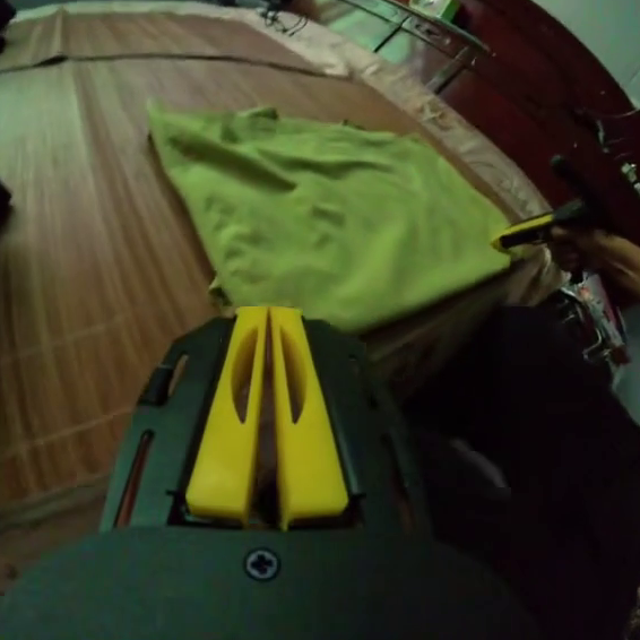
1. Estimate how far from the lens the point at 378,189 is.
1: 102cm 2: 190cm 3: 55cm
3
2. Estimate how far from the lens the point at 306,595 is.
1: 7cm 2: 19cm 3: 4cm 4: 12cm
3
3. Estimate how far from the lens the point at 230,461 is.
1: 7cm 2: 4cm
1
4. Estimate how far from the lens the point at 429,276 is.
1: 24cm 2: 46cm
2
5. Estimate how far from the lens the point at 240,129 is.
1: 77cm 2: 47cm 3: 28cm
2
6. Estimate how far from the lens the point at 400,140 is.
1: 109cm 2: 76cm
2
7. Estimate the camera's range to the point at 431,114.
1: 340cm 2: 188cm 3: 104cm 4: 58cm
3
